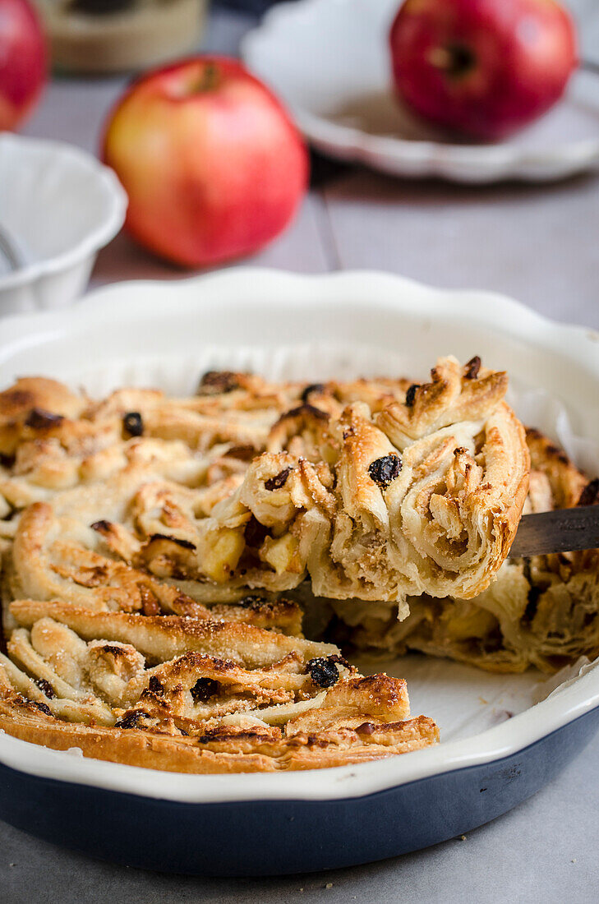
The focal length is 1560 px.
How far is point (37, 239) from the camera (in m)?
0.647
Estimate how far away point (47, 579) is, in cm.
43.9
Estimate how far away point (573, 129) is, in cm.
74.5
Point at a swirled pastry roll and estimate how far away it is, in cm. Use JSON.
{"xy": [379, 496], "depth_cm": 41.3}
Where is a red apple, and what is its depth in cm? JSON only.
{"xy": [206, 160], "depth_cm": 63.3}
